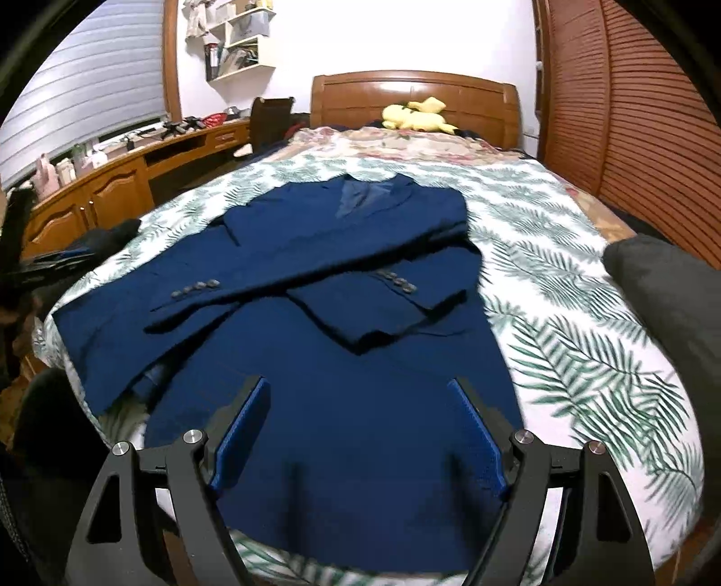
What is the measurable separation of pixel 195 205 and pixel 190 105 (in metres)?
1.778

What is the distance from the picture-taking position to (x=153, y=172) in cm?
100.9

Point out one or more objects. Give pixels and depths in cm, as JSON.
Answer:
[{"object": "white fern-print cover", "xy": [563, 280], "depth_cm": 25.0}, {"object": "wooden headboard", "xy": [415, 94], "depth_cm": 142.4}]

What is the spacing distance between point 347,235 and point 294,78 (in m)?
2.136

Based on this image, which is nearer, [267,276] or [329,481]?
[329,481]

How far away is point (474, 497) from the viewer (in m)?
0.097

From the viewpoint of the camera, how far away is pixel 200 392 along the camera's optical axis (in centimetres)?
14.7

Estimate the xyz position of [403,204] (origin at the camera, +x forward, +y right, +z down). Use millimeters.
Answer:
(425, 77, -165)

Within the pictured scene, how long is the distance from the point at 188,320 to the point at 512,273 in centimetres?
31.2

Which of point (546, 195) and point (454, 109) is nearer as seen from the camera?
point (546, 195)

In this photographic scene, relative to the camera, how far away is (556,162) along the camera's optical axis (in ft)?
3.452

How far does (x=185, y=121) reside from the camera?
4.269 ft

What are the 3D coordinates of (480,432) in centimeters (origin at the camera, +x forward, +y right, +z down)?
(7.4, 3.9, 3.9)

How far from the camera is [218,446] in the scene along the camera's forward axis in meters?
0.063

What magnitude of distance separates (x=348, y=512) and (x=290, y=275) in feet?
0.650

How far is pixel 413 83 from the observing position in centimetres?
139.6

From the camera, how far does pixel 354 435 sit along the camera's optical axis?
0.420 feet

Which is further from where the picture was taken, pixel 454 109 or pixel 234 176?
pixel 454 109
